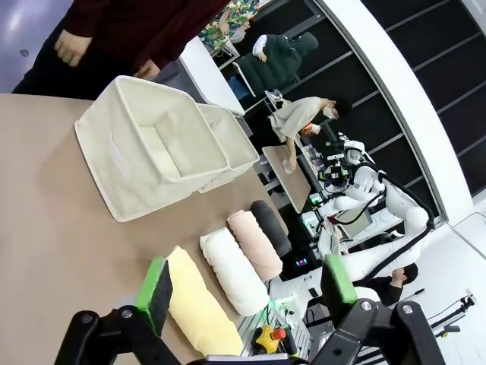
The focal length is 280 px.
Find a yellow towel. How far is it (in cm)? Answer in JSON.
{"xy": [198, 313], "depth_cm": 42.7}
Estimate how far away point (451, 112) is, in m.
3.679
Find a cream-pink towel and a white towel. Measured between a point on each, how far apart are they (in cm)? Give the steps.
Cream-pink towel: at (257, 247), depth ≈ 75.5 cm
White towel: at (245, 290), depth ≈ 57.8 cm
Offset across the image ≈ 6.9 cm
Depth offset = 75.5 − 57.8 = 17.7 cm
Distance = √(offset across the image² + depth offset²) = √(6.9² + 17.7²) = 19.0 cm
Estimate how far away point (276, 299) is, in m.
1.073
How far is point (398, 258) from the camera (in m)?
0.917
